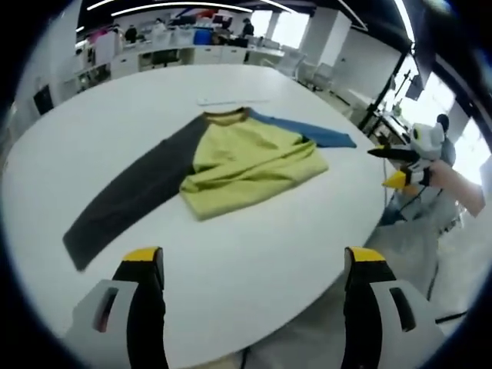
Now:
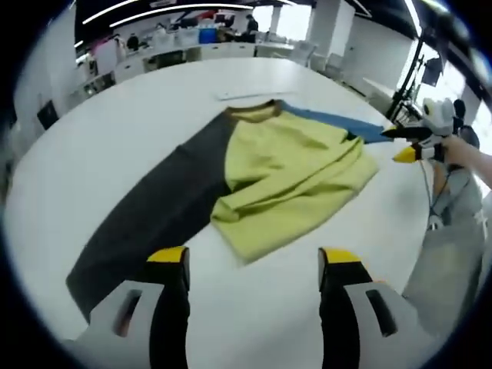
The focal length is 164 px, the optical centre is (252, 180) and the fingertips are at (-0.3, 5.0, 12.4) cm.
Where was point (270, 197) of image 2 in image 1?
[221, 178]
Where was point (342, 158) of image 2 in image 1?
[288, 156]
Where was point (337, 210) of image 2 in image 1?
[276, 194]
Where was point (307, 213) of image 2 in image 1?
[248, 192]
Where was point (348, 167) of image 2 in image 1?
[292, 163]
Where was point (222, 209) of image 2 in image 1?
[187, 183]
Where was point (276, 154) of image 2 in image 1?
[234, 149]
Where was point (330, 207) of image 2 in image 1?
[268, 190]
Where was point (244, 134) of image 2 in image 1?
[212, 134]
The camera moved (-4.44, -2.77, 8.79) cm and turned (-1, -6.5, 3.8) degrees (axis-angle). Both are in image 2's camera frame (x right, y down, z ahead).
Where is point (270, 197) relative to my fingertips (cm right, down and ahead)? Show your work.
Same point in image 1: (221, 178)
Lens distortion: small
Without the rotation = (221, 178) rotated by (1, 6.5, -3.8) degrees = (240, 177)
Shift in x = 240 - 270 = -30 px
Pixels from centre = 240 - 252 = -12 px
Depth = (focal length * move right - pixels from centre * move ahead) / shift = (164 * (-4.44) - (-12) * 8.79) / (-30) = (-728.16 - (-105.48)) / (-30) = -622.68 / (-30) = 20.8 cm
Right of the camera = (x - centre x) * depth / focal length = (270 - 252) * 20.8 / 164 = 2.3 cm
Down from the camera = (y - centre y) * depth / focal length = (197 - 180) * 20.8 / 164 = 2.2 cm
From the fingertips = (right, down, depth) - fingertips = (2.3, 2.2, 20.8) - (-0.3, 5.0, 12.4) = (2.6, -2.8, 8.4) cm
Is that point where the fingertips would close? no
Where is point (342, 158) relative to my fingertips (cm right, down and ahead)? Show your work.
Same point in image 1: (288, 156)
Lens distortion: too large to triangulate
Depth ≈ 26.3 cm
Right of the camera ≈ 16.3 cm
Down from the camera ≈ -3.9 cm
From the fingertips = (right, down, depth) - fingertips = (16.3, -3.9, 26.3) - (-0.3, 5.0, 12.4) = (16.6, -8.9, 13.9) cm
Is that point where the fingertips would close? no
